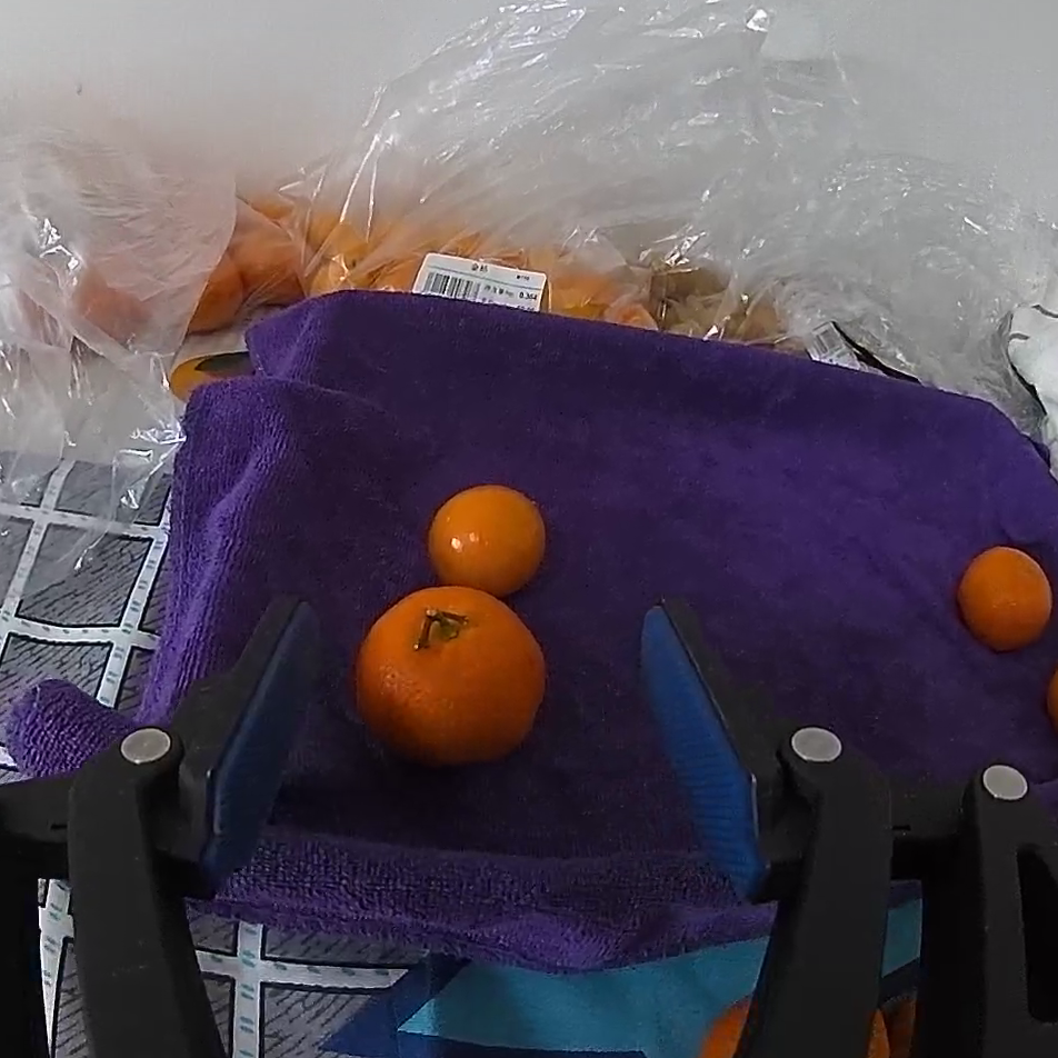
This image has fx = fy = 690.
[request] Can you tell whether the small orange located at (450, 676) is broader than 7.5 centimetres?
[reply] nope
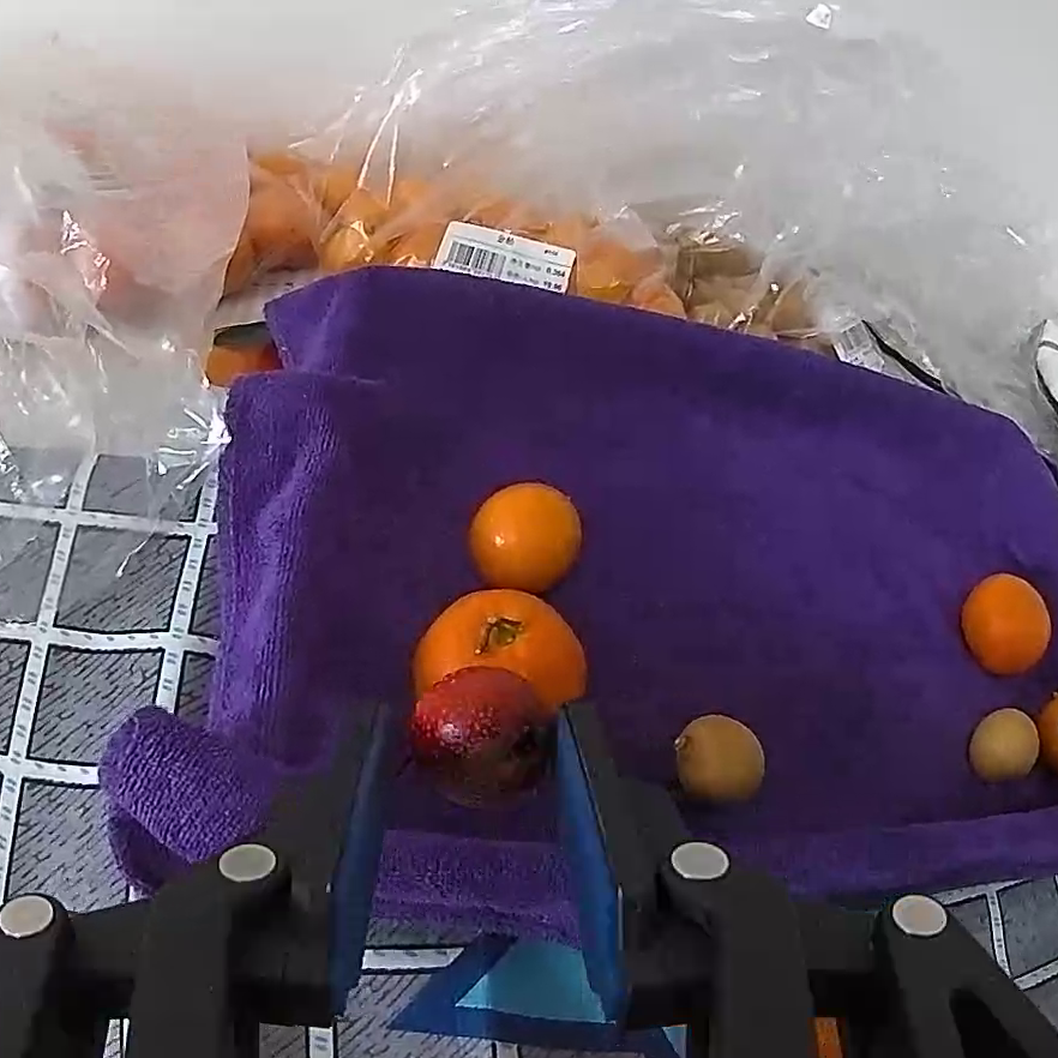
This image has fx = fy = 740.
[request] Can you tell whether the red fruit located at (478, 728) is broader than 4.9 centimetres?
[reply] nope
